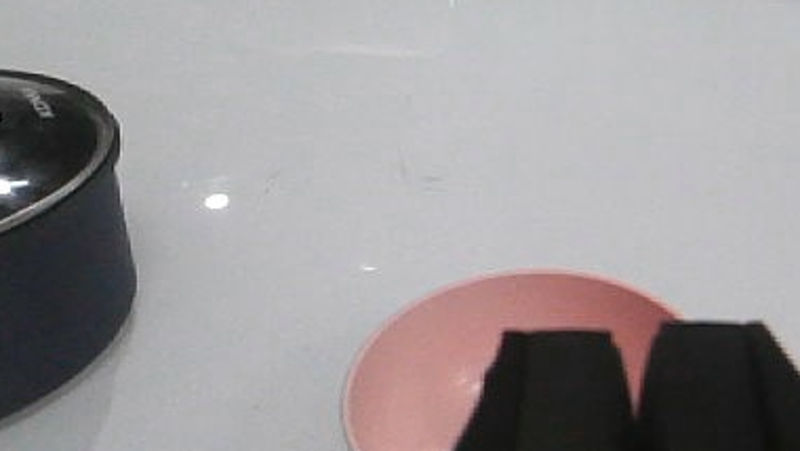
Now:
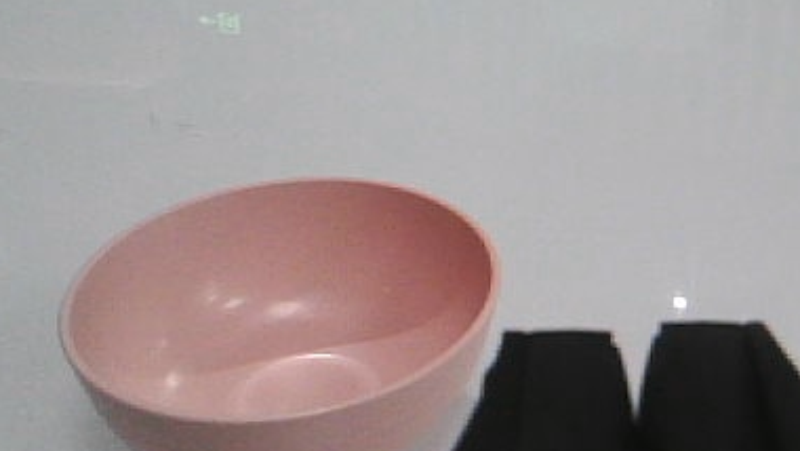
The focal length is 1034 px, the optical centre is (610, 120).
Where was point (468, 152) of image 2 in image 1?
[683, 229]
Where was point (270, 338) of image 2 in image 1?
hidden
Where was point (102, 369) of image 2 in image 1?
out of view
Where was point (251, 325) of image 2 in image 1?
hidden
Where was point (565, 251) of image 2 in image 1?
hidden
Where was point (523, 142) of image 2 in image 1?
[735, 221]
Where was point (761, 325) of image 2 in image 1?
on the gripper
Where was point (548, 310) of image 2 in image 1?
hidden
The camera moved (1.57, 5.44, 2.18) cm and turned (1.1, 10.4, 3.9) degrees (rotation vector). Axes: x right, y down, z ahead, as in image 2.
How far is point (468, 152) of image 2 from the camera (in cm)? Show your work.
Match in image 1: (683, 229)
Lens distortion: small
Corrected for the turn = (683, 229) rotated by (-1.1, -10.4, -3.9) degrees = (503, 251)
Shift in y = 251 - 152 = 99 px
Pixels from centre = 251 - 120 = 131 px
Depth = (focal length * move down - pixels from centre * move ahead) / shift = (1034 * 5.44 - 131 * 2.18) / 99 = (5624.96 - 285.58) / 99 = 5339.38 / 99 = 53.9 cm
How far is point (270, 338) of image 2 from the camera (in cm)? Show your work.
Match in image 1: hidden, so can't triangulate
Depth by eye: about 37.1 cm
